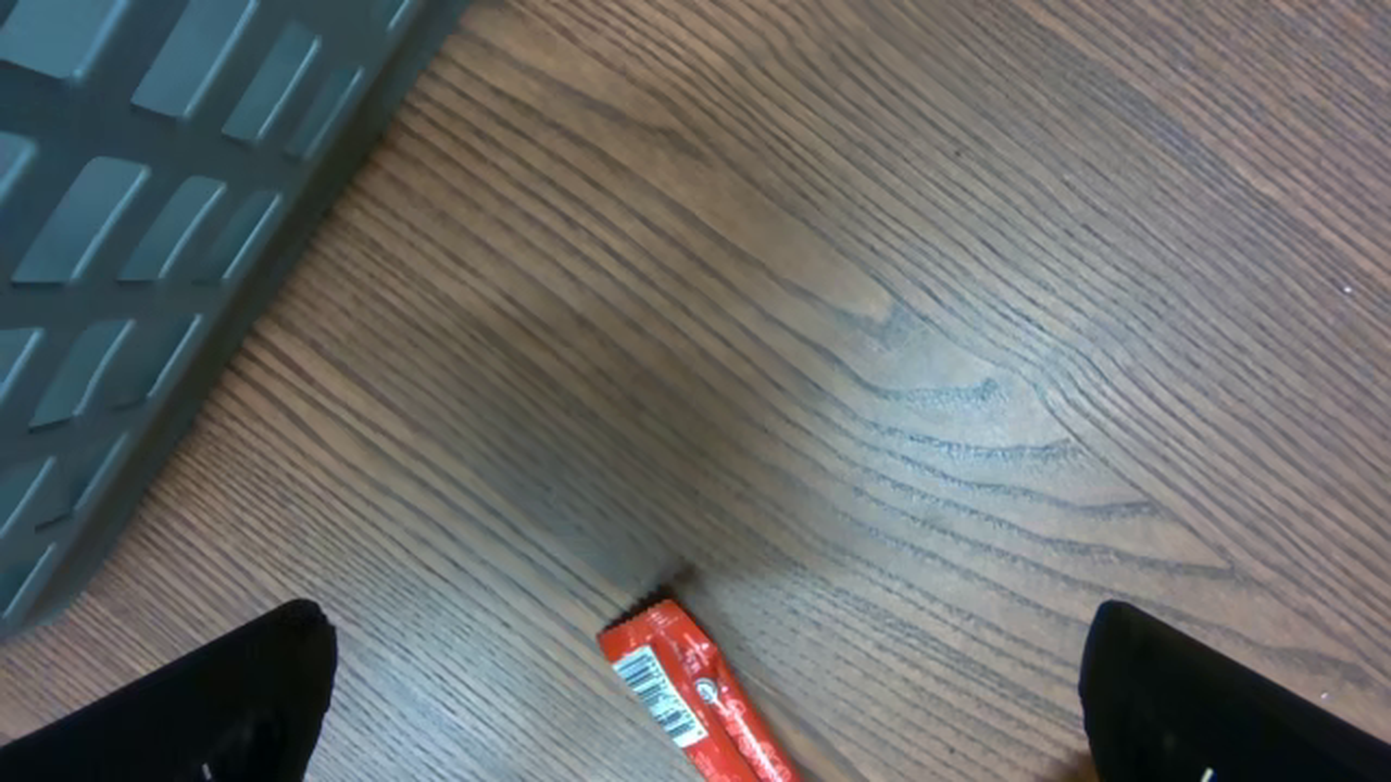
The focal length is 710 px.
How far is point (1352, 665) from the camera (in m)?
0.21
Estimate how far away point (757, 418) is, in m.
0.22
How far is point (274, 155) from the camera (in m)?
0.16
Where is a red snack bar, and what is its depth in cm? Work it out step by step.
Position in the image: (663, 654)
Edge pixels: (667, 731), (733, 677)
Span in pixels = sqrt((733 - 667)^2 + (731 - 677)^2) = 85 px
True span: about 2.7 cm
Depth = focal length * true span / span in pixels = 710 * 2.7 / 85 = 22.6 cm
